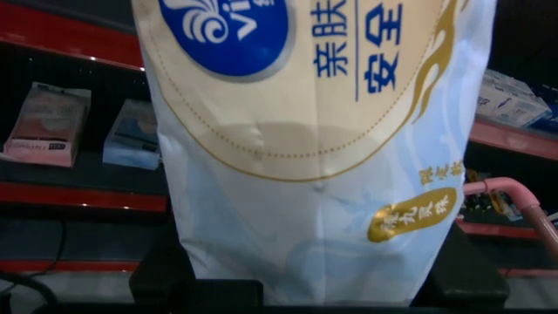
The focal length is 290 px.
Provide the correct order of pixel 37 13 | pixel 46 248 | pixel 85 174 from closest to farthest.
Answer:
1. pixel 37 13
2. pixel 85 174
3. pixel 46 248

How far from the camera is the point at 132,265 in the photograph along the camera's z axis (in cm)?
91.8

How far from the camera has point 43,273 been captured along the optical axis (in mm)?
883

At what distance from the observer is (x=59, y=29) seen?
0.318 meters

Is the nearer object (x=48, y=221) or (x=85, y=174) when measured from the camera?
(x=85, y=174)

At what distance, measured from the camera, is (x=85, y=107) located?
2.218ft

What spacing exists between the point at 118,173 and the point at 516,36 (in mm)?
1051

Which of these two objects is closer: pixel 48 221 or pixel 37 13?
pixel 37 13

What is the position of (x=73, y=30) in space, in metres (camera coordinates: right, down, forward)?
(-0.226, -0.141, 0.321)

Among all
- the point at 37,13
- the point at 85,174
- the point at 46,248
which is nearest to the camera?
the point at 37,13

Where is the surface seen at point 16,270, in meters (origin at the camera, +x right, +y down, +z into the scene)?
(-0.767, 0.331, 0.856)

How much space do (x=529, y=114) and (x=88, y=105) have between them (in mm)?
936

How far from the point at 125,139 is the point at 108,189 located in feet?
0.387

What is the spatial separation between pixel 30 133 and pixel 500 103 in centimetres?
91.7

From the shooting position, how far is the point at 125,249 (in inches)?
36.46

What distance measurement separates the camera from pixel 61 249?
2.851 ft

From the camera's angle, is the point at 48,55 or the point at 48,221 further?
the point at 48,221

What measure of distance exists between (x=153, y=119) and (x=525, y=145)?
825 millimetres

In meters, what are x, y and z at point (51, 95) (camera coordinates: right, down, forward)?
(-0.518, -0.143, 0.664)

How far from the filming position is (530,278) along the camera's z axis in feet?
5.146

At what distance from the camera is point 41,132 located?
24.12 inches

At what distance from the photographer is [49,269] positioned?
2.864 feet

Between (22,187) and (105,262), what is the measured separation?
40.2cm
